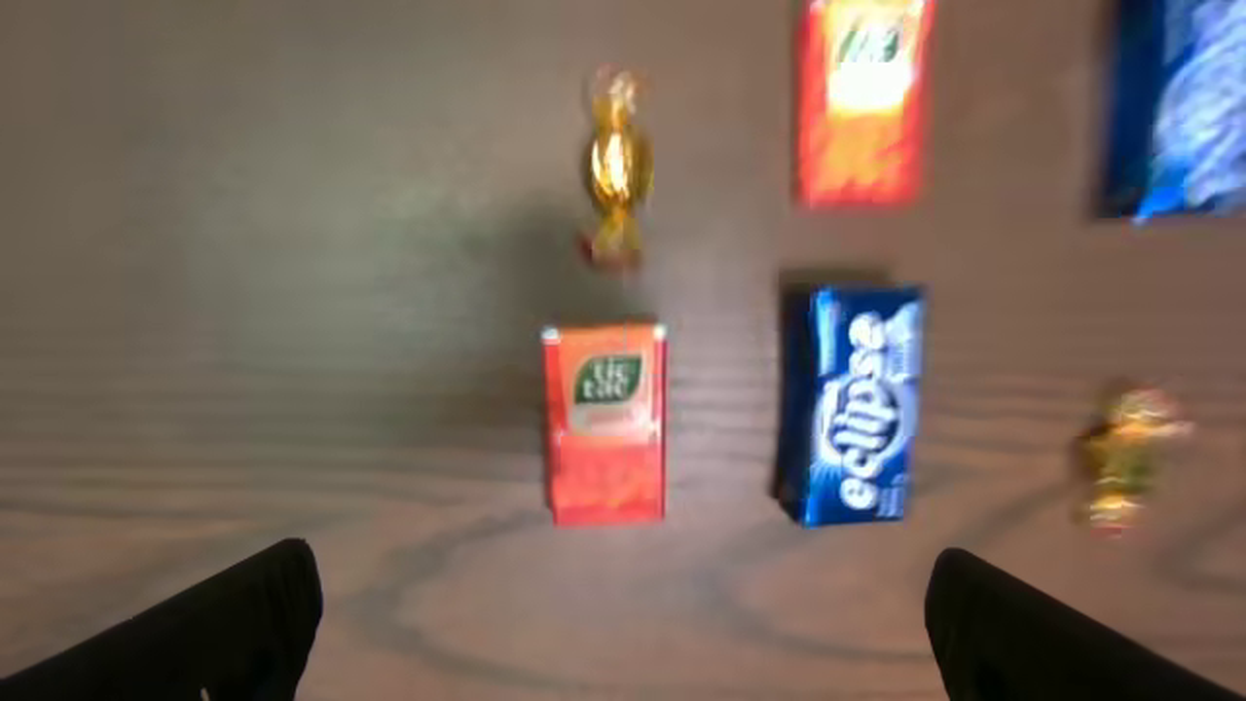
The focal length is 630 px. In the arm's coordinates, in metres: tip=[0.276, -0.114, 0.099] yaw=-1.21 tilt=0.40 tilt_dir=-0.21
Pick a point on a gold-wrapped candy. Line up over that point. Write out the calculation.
Gold-wrapped candy: at (620, 156)
Spot straight below the gripper: (559, 430)
Offset right in the picture ≈ 0.019 m
Offset up in the picture ≈ 0.081 m
Picture right, in the arm's axes = (cos(yaw), sin(yaw)) = (cos(-1.21), sin(-1.21)) = (0.353, -0.936)
Picture up, in the arm's axes = (-sin(yaw), cos(yaw)) = (0.936, 0.353)
Move = offset right · picture right + offset up · picture up = 0.019 · (0.353, -0.936) + 0.081 · (0.936, 0.353) = (0.083, 0.011) m
New position = tip + move = (0.276, -0.114) + (0.083, 0.011) = (0.359, -0.103) m
Length of the move = √(0.083² + 0.011²) = 0.084 m
Lined up before the move (within 0.02 m)? 0.084 ≥ 0.02, so no
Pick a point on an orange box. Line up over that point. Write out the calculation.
Orange box: at (608, 359)
Spot straight below the gripper: (559, 430)
Offset right in the picture ≈ 0.015 m
Offset up in the picture ≈ 0.021 m
Picture right, in the arm's axes = (cos(yaw), sin(yaw)) = (cos(-1.21), sin(-1.21)) = (0.353, -0.936)
Picture up, in the arm's axes = (-sin(yaw), cos(yaw)) = (0.936, 0.353)
Move = offset right · picture right + offset up · picture up = 0.015 · (0.353, -0.936) + 0.021 · (0.936, 0.353) = (0.025, -0.007) m
New position = tip + move = (0.276, -0.114) + (0.025, -0.007) = (0.301, -0.121) m
Length of the move = √(0.025² + (-0.007)²) = 0.026 m
Lined up before the move (within 0.02 m)? 0.026 ≥ 0.02, so no
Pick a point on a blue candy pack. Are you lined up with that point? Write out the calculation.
Blue candy pack: at (849, 324)
Spot straight below the gripper: (559, 430)
Offset right in the picture ≈ 0.085 m
Offset up in the picture ≈ 0.032 m
Picture right, in the arm's axes = (cos(yaw), sin(yaw)) = (cos(-1.21), sin(-1.21)) = (0.353, -0.936)
Picture up, in the arm's axes = (-sin(yaw), cos(yaw)) = (0.936, 0.353)
Move = offset right · picture right + offset up · picture up = 0.085 · (0.353, -0.936) + 0.032 · (0.936, 0.353) = (0.060, -0.068) m
New position = tip + move = (0.276, -0.114) + (0.060, -0.068) = (0.336, -0.182) m
Length of the move = √(0.060² + (-0.068)²) = 0.091 m
Lined up (within 0.02 m)? 0.091 ≥ 0.02, so no
